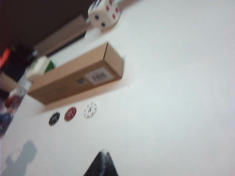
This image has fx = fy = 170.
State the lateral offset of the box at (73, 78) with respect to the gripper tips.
Approximately 10.7 centimeters left.
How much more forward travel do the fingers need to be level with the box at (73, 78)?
28.9 centimeters in the pointing direction.
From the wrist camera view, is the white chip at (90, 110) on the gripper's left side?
Yep
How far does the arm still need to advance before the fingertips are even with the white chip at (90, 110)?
Close to 22.7 centimeters.
